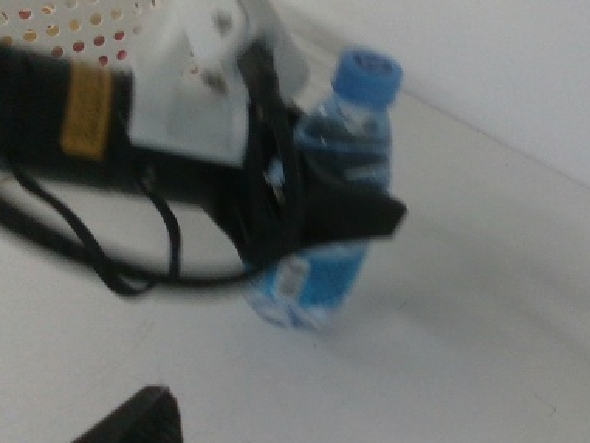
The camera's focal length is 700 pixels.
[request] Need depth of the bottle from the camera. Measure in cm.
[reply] 38.0 cm.
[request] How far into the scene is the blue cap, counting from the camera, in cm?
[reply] 31.6 cm.
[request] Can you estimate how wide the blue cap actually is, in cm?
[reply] 2.9 cm.
